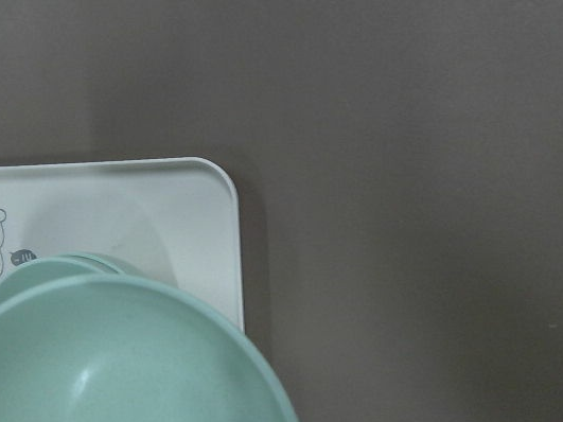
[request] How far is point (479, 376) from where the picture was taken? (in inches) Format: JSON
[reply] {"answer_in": 12.8}
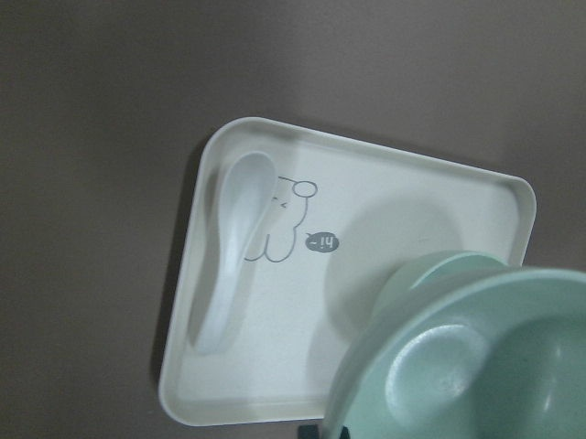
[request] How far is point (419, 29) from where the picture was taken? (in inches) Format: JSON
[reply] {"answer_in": 12.6}
